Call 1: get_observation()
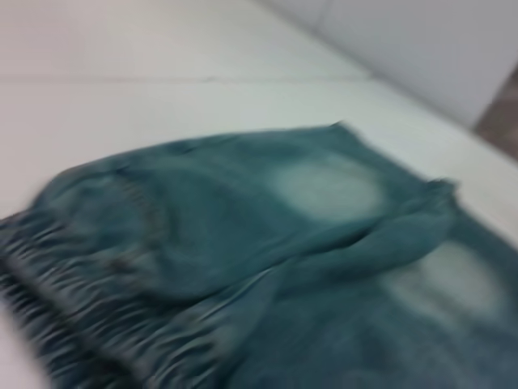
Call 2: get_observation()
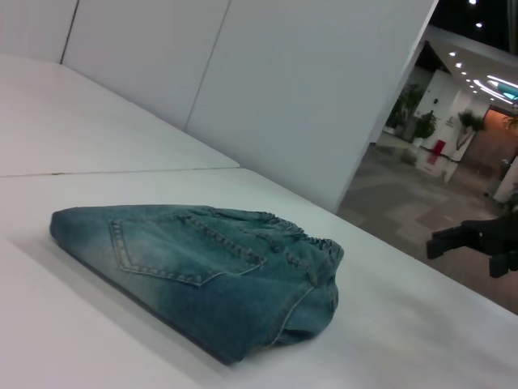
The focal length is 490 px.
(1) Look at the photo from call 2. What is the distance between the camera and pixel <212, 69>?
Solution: 107.9 cm.
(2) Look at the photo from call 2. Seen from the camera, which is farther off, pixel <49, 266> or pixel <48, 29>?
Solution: Pixel <48, 29>, it's more distant.
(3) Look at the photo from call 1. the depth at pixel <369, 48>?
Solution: About 102.6 cm.
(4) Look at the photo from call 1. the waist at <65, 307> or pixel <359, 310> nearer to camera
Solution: The waist at <65, 307>, it seems.
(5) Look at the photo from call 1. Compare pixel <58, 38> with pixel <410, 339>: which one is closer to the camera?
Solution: Should be pixel <410, 339>.
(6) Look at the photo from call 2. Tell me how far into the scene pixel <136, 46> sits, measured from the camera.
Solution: 116.7 cm, roughly.
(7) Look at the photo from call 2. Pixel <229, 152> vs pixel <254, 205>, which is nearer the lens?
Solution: Pixel <254, 205> is nearer the lens.
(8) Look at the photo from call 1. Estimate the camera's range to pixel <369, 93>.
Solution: Looks like 87.1 cm.
